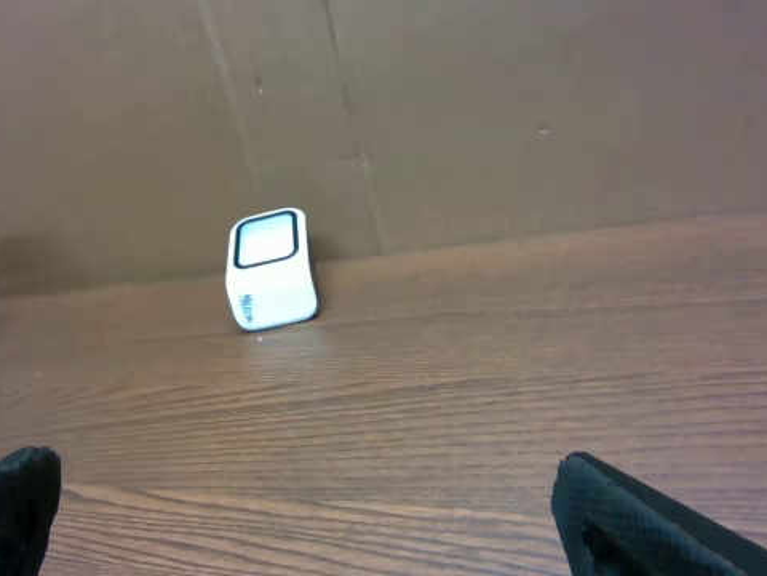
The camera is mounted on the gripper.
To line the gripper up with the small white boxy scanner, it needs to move 4 centimeters left.
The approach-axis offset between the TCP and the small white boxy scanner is 41 centimeters.
